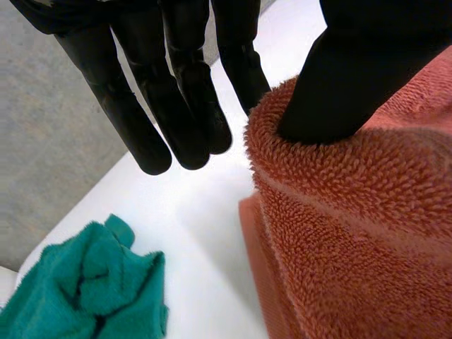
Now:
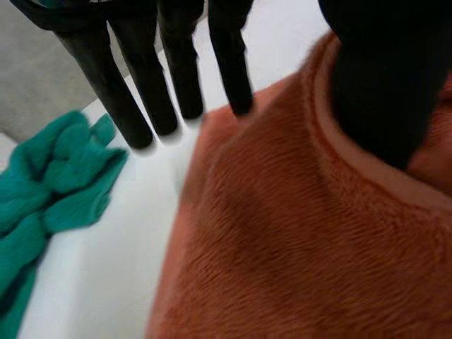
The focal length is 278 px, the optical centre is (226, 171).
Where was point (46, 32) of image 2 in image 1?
[26, 147]
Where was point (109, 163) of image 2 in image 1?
[150, 272]
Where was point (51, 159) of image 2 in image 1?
[82, 281]
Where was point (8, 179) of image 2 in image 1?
[49, 318]
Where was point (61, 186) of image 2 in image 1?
[106, 308]
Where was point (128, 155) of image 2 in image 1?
[164, 257]
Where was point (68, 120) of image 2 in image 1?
[90, 234]
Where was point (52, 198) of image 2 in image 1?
[97, 324]
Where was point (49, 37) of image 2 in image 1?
[29, 151]
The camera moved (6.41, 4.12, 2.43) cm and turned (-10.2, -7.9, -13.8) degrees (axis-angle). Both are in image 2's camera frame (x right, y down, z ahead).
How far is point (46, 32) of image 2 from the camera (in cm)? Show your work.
Match in image 1: (26, 147)
Lens distortion: small
Corrected for the turn = (26, 147) rotated by (10.2, 7.9, 13.8) degrees = (88, 59)
Shift in x = 88 − 46 = 42 px
Pixels from centre = 88 − 226 = -138 px
Depth = (focal length × move right − pixels from centre × move ahead) ÷ shift = (278 × 6.41 − (-138) × 2.43) ÷ 42 = (1781.98 − (-335.34)) ÷ 42 = 2117.32 ÷ 42 = 50.4 cm
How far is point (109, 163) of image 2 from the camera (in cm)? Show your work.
Match in image 1: (150, 272)
Lens distortion: small
Corrected for the turn = (150, 272) rotated by (10.2, 7.9, 13.8) degrees = (177, 202)
Shift in x = 177 − 109 = 68 px
Pixels from centre = 177 − 226 = -49 px
Depth = (focal length × move right − pixels from centre × move ahead) ÷ shift = (278 × 6.41 − (-49) × 2.43) ÷ 68 = (1781.98 − (-119.07)) ÷ 68 = 1901.05 ÷ 68 = 28.0 cm
